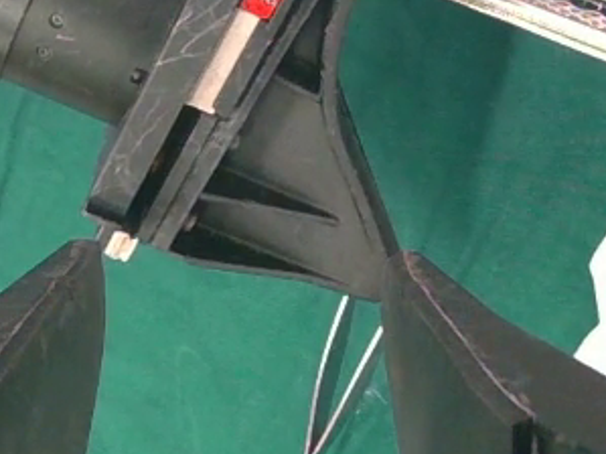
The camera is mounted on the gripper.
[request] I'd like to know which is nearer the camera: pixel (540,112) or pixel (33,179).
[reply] pixel (540,112)
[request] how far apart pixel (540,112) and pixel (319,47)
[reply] ~4.0 inches
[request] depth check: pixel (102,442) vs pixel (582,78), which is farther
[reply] pixel (102,442)
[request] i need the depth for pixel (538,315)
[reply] ~11.9 inches
